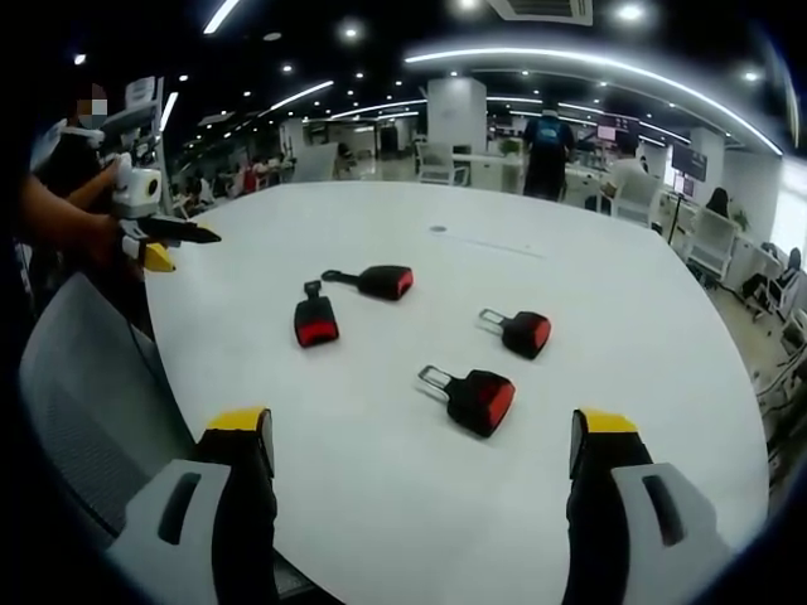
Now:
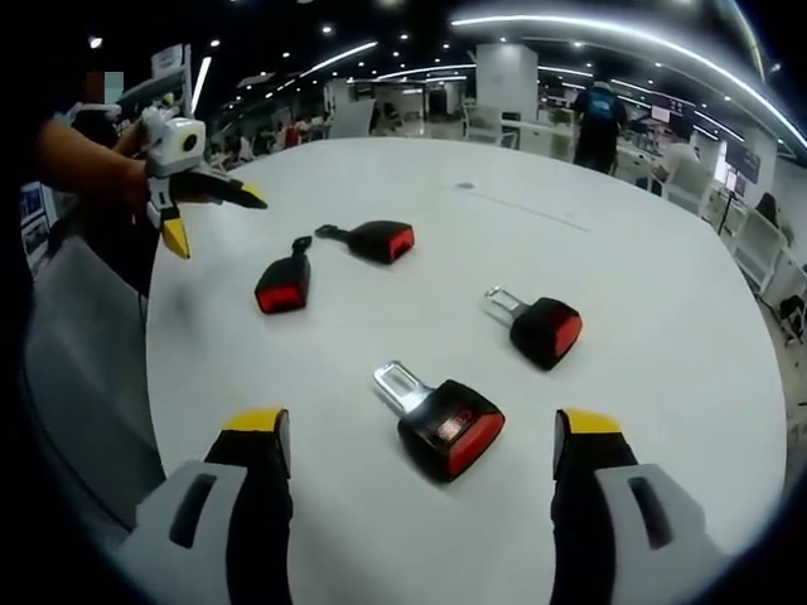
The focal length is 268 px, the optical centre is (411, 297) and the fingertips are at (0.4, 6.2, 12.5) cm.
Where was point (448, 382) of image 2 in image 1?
[473, 372]
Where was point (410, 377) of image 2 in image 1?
[443, 374]
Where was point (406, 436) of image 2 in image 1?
[455, 411]
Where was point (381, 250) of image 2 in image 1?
[389, 289]
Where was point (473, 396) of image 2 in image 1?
[492, 375]
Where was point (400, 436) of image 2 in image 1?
[448, 412]
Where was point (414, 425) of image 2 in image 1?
[460, 399]
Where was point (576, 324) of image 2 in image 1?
[546, 326]
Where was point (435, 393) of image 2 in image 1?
[468, 378]
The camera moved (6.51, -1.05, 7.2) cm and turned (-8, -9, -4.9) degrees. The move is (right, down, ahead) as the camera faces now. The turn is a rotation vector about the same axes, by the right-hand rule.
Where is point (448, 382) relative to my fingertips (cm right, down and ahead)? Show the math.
In image 1: (473, 372)
Lens distortion: small
Corrected for the turn = (473, 372) rotated by (8, 9, 4.9) degrees = (511, 342)
Shift in x = 511 - 448 = 63 px
Pixels from centre = 511 - 411 = 100 px
Depth = (focal length * move right - pixels from centre * move ahead) / shift = (268 * 6.51 - 100 * 7.2) / 63 = (1744.68 - 720) / 63 = 1024.68 / 63 = 16.3 cm
Right of the camera ≈ 2.3 cm
Down from the camera ≈ 5.3 cm
From the fingertips = (right, down, depth) - fingertips = (2.3, 5.3, 16.3) - (0.4, 6.2, 12.5) = (1.9, -0.9, 3.8) cm
Would closing now pinch that exact spot? no
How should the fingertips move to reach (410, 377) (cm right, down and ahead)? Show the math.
In image 1: (443, 374)
Lens distortion: small
Corrected for the turn = (443, 374) rotated by (8, 9, 4.9) degrees = (480, 341)
Shift in x = 480 - 410 = 70 px
Pixels from centre = 480 - 411 = 69 px
Depth = (focal length * move right - pixels from centre * move ahead) / shift = (268 * 6.51 - 69 * 7.2) / 70 = (1744.68 - 496.8) / 70 = 1247.88 / 70 = 17.8 cm
Right of the camera = (x - centre x) * depth / focal length = (410 - 411) * 17.8 / 268 = -0.1 cm
Down from the camera = (y - centre y) * depth / focal length = (377 - 297) * 17.8 / 268 = 5.3 cm
From the fingertips = (right, down, depth) - fingertips = (-0.1, 5.3, 17.8) - (0.4, 6.2, 12.5) = (-0.5, -0.9, 5.3) cm
Would closing now pinch that exact spot? no
